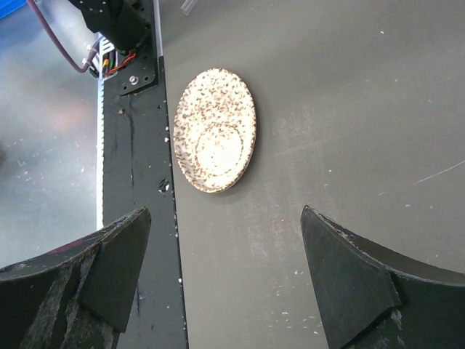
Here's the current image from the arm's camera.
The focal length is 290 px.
depth at the round speckled disc at (x=215, y=123): 0.365 metres
lateral correction for the round speckled disc at (x=215, y=123): Left
